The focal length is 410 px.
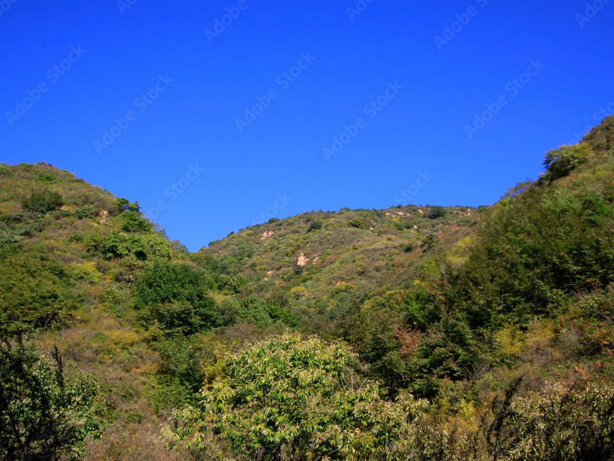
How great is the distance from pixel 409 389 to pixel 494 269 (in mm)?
8164

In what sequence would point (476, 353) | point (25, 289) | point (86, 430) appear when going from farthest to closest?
point (25, 289) → point (476, 353) → point (86, 430)

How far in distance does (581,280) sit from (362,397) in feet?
44.4

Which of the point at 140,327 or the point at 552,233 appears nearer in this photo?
the point at 552,233

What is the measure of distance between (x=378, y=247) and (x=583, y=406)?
57.7 meters

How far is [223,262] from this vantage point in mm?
67026

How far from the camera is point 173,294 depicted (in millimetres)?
28245

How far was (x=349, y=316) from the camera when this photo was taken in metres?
27.0

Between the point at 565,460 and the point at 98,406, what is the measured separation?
14005 millimetres

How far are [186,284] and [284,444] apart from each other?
2129 centimetres

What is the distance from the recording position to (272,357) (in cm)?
1075

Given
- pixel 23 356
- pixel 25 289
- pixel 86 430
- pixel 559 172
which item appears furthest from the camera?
pixel 559 172

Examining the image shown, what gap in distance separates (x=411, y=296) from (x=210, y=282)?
1591cm

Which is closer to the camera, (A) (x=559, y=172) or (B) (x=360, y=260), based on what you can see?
(A) (x=559, y=172)

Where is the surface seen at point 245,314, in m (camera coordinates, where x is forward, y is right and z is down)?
(30.26, -4.47, 6.16)

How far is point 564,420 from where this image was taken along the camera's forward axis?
713 centimetres

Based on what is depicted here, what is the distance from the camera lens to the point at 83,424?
10588mm

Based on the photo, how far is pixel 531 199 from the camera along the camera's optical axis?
27.0m

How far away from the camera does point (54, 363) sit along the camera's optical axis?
12.6 metres

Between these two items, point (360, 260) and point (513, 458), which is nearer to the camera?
point (513, 458)

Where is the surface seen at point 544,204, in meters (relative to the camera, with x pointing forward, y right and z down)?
(23.55, 13.69, -1.46)

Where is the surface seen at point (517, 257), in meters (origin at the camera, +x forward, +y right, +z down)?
(20.72, 10.67, 1.37)

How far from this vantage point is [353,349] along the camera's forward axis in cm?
2226
